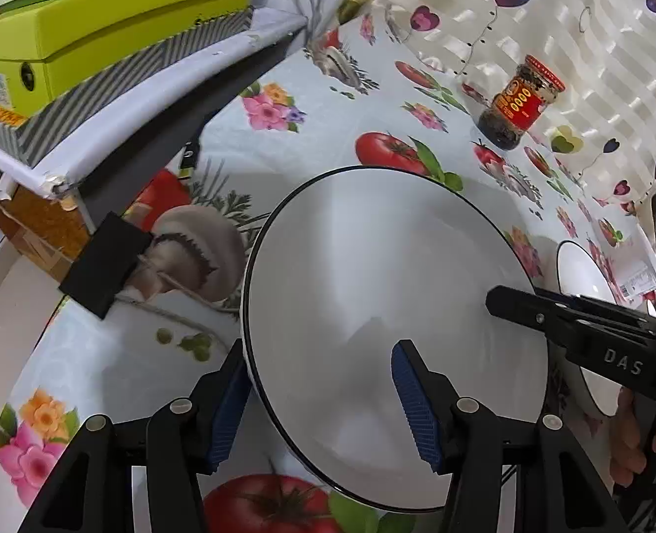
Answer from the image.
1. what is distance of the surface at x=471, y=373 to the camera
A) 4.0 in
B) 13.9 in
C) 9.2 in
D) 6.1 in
D) 6.1 in
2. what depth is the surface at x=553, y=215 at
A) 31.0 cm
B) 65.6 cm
A) 31.0 cm
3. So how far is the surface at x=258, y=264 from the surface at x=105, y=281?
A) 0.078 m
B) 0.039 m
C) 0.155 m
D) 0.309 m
A) 0.078 m
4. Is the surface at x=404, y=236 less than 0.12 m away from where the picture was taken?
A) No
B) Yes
A) No
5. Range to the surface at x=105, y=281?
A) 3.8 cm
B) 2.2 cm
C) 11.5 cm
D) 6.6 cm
C) 11.5 cm
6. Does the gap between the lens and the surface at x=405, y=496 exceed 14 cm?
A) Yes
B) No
B) No
